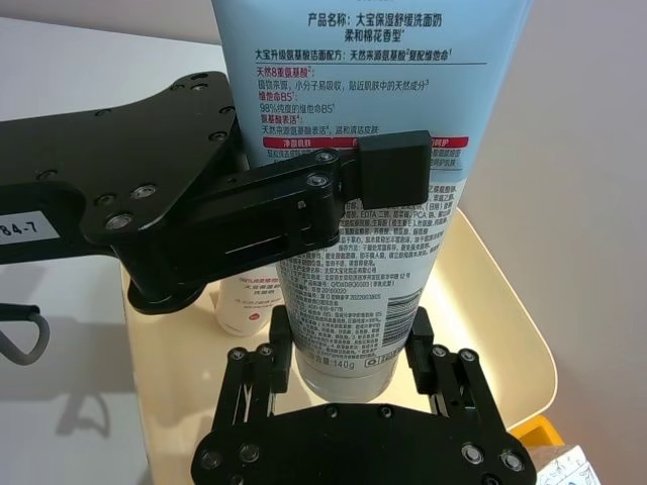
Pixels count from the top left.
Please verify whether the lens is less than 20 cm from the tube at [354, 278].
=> Yep.
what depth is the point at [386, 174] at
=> Roughly 9.3 cm.
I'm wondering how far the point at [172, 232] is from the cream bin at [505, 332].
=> Roughly 39.9 cm.
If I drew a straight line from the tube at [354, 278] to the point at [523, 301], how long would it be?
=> Roughly 32.5 cm.
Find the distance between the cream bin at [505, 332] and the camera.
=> Roughly 40.3 cm.
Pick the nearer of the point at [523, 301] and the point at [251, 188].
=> The point at [251, 188].
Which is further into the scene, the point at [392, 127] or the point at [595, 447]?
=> The point at [595, 447].
